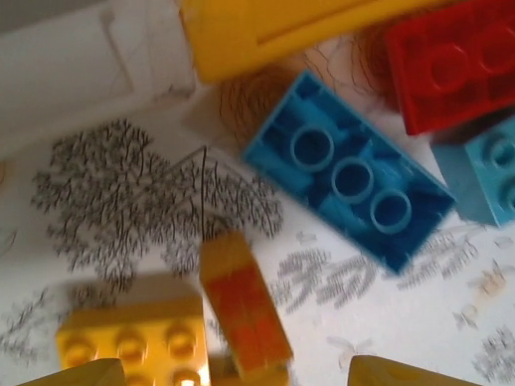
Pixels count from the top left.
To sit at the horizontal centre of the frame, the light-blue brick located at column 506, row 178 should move left.
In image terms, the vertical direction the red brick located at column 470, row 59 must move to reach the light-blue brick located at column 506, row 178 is down.
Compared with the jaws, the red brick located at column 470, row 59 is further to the right in the image.
